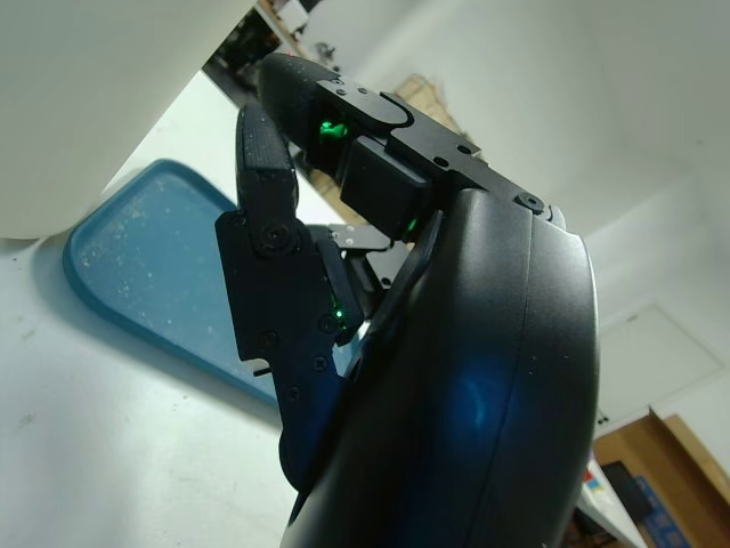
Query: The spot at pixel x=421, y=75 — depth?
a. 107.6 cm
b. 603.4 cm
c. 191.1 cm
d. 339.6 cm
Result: d. 339.6 cm
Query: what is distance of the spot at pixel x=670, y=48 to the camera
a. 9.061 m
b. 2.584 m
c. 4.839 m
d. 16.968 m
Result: b. 2.584 m
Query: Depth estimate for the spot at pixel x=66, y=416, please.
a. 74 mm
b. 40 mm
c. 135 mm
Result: c. 135 mm
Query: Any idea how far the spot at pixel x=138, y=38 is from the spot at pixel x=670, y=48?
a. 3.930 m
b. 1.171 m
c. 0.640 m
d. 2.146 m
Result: a. 3.930 m
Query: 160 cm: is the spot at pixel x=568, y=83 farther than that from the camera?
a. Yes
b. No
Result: a. Yes
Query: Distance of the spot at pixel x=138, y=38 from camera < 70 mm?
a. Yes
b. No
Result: b. No
